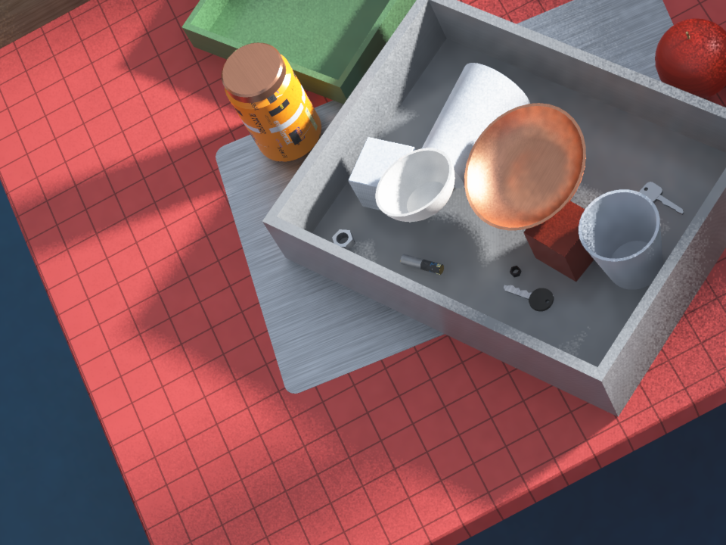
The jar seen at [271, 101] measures 7 cm across.
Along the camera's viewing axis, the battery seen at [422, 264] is 255 cm out.
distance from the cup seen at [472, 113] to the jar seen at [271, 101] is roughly 20 cm
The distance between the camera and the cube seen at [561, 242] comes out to 247 cm.
